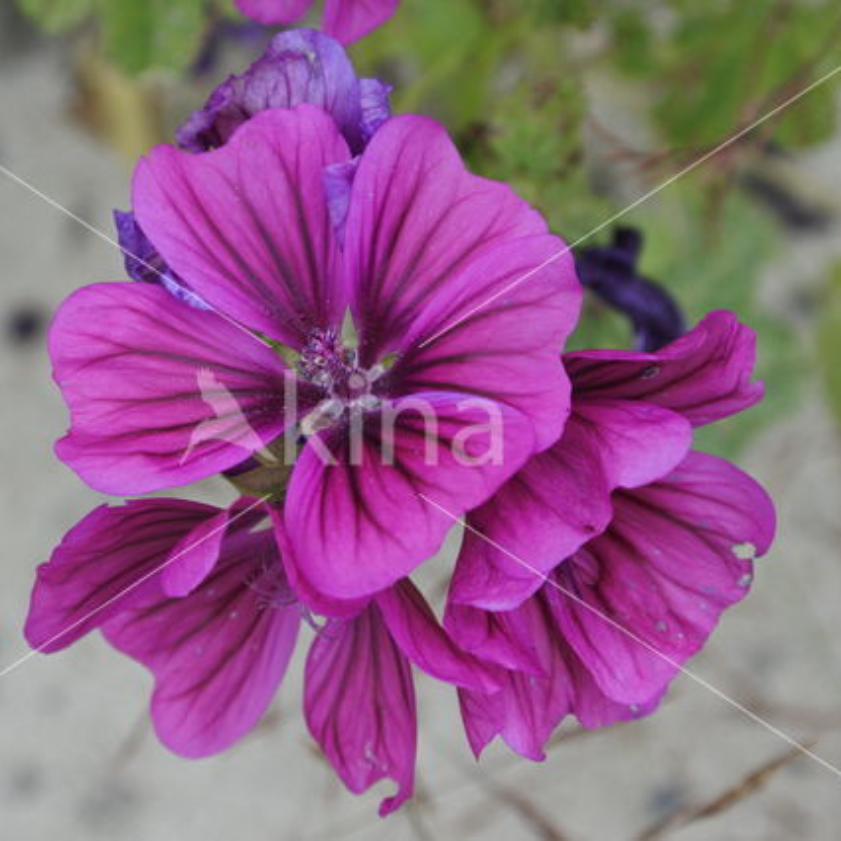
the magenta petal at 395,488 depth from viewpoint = 19.5 centimetres
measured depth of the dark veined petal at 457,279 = 20.4 centimetres
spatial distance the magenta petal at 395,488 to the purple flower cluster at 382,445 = 0.9 centimetres
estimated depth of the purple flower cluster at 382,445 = 20.3 centimetres
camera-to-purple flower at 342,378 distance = 21.2 centimetres
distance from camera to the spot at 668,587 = 20.9 centimetres
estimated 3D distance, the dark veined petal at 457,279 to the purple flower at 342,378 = 1.7 centimetres
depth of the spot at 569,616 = 20.7 centimetres
